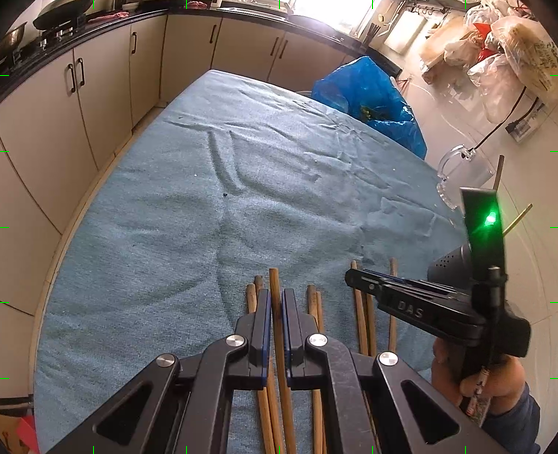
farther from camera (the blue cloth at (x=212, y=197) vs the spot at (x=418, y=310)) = the blue cloth at (x=212, y=197)
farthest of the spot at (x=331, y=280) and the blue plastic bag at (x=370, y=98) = the blue plastic bag at (x=370, y=98)
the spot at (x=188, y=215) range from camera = 20.8 cm
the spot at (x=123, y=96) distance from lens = 84.2 cm
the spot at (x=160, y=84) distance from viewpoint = 119.1 cm
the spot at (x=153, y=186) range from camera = 21.0 cm
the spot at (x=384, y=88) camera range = 60.9 cm
